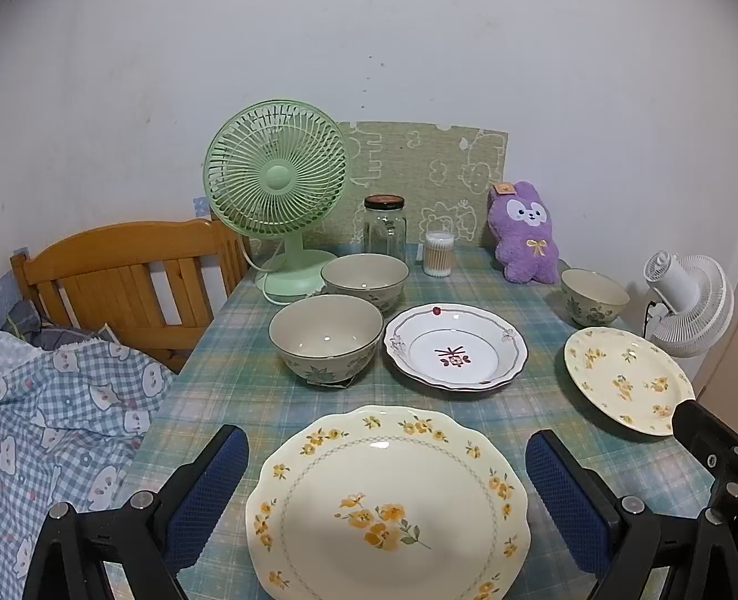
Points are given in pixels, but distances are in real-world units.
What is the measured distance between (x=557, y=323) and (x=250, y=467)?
0.47m

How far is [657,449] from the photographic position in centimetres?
25.3

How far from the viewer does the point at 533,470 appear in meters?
0.09

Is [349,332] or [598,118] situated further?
[598,118]

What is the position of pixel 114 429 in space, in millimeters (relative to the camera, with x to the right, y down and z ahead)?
(-536, 251, 526)

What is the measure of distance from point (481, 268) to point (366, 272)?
261mm

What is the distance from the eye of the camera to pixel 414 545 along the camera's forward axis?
0.21 meters

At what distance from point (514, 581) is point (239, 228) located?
0.54m

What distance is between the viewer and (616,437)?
0.918 ft

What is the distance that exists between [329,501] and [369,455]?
0.06m

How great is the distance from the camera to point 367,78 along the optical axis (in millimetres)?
567

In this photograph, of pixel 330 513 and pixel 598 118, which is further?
pixel 598 118

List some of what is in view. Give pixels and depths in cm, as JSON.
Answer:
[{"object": "yellow-flowered plate", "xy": [388, 520], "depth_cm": 22.9}, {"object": "white plate", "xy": [455, 346], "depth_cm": 42.8}]

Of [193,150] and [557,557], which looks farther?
[193,150]

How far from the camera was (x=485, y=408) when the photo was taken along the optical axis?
13.34 inches

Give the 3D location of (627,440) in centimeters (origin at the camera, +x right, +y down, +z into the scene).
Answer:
(28.5, 14.8, 27.3)

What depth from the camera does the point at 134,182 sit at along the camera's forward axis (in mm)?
643

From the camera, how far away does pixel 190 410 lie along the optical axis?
340 mm
